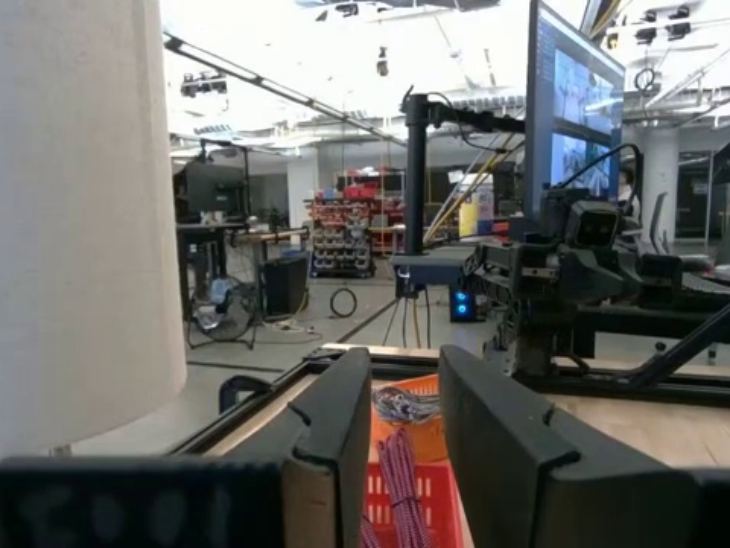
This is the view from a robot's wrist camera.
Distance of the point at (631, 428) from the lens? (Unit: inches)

about 18.1 inches

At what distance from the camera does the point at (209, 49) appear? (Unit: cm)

about 430.9 centimeters

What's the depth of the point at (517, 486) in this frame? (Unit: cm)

about 6.5 centimeters

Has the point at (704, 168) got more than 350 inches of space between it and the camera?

no

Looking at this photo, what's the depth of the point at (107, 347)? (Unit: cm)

about 24.8 centimeters

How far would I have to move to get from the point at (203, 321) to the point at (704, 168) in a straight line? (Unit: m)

about 4.101 meters

